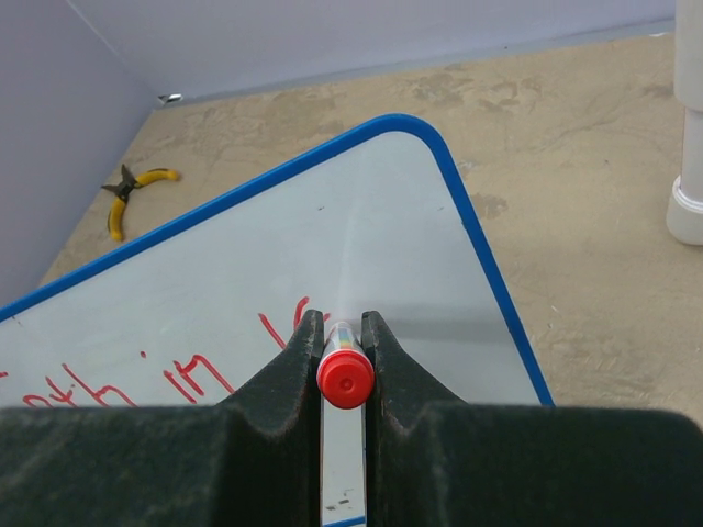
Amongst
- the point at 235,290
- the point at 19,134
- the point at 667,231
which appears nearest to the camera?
the point at 235,290

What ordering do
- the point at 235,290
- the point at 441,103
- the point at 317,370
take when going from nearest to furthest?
the point at 317,370 → the point at 235,290 → the point at 441,103

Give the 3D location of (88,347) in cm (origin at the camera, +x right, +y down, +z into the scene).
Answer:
(-12.8, 4.1, 22.9)

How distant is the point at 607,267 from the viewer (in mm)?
318

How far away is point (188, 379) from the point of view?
234 millimetres

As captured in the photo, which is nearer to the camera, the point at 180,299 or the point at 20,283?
the point at 180,299

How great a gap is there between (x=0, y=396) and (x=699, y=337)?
1.289 ft

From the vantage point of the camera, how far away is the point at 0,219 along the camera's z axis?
610 mm

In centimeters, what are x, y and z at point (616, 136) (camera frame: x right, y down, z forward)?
(20.4, -9.7, 36.6)

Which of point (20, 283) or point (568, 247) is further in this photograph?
point (20, 283)

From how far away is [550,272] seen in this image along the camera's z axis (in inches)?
13.14

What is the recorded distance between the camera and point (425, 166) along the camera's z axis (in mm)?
177

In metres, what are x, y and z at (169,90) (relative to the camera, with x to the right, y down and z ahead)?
(-0.295, -0.280, 0.772)

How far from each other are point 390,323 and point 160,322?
0.10 metres

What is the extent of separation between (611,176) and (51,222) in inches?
27.06

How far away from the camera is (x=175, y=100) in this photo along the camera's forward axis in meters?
0.78

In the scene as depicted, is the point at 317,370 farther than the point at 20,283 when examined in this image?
No

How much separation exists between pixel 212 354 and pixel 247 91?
55.1cm

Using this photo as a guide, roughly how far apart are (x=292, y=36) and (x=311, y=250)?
481 mm

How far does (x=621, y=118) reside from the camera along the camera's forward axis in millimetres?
373

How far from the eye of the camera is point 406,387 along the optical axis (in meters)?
0.09

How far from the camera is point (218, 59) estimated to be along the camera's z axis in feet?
2.20

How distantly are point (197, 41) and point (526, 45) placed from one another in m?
0.43
